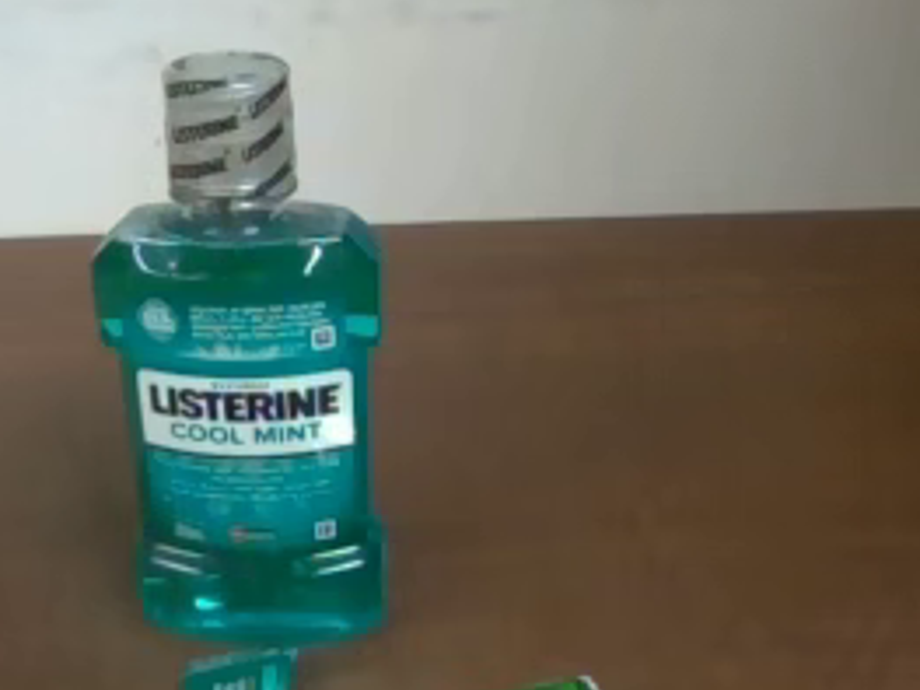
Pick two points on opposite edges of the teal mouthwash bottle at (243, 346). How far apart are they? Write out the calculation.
Real size ≈ 6.8 cm
Endpoints: (117, 348), (376, 345)
Apparent size = sqrt((376 - 117)^2 + (348 - 345)^2) = 259 px
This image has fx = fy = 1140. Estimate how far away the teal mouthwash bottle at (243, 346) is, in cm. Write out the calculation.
Depth = focal length * real size / apparent size = 1140 * 6.8 / 259 = 29.9 cm
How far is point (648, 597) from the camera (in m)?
0.362
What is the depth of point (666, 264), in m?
0.581
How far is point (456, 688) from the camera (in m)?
0.330
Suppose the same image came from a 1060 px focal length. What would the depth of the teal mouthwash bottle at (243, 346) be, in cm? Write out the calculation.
Depth = focal length * real size / apparent size = 1060 * 6.8 / 259 = 27.8 cm
